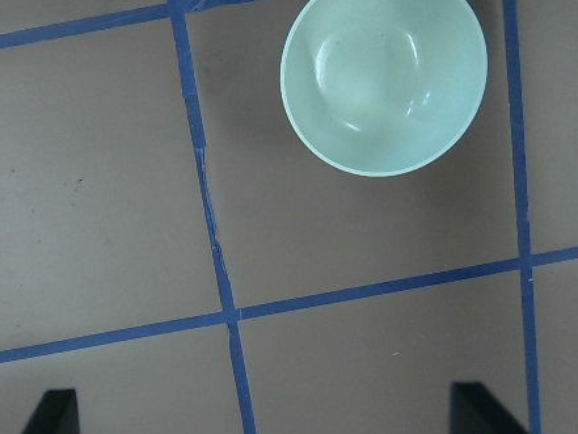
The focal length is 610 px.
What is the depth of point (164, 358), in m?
0.496
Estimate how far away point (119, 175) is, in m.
0.461
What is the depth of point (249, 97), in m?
0.452
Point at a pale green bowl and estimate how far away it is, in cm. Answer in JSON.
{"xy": [384, 70], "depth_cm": 44.6}
